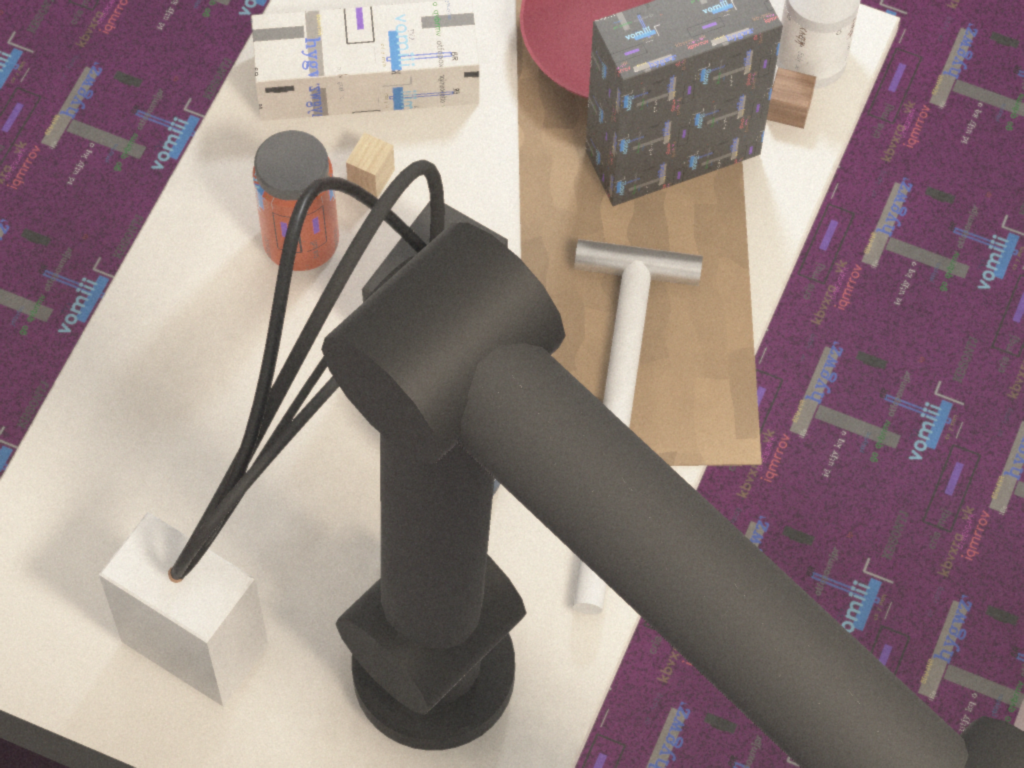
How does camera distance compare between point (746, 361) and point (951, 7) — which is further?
point (951, 7)

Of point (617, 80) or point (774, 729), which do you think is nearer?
point (774, 729)

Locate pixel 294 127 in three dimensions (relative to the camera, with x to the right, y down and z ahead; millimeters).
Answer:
(-197, -232, 2458)

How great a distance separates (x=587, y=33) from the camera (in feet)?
8.19

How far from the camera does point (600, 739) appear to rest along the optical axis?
3.03 m

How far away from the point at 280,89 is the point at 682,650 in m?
0.97

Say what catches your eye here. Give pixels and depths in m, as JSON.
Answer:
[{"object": "block", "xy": [371, 164], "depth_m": 2.392}]

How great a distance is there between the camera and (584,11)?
250.7cm

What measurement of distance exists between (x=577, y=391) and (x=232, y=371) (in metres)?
0.78

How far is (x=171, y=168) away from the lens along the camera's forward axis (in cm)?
335.7

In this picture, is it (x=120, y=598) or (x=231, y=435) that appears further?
(x=231, y=435)

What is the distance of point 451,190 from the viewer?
2.43 metres

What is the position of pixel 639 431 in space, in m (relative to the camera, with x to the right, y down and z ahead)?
(0.109, 0.041, 2.323)

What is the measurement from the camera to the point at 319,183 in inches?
80.84

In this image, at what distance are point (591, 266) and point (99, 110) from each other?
1199mm

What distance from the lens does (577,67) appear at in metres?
2.48

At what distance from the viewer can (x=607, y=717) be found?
9.990 feet

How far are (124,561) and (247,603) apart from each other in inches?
3.97
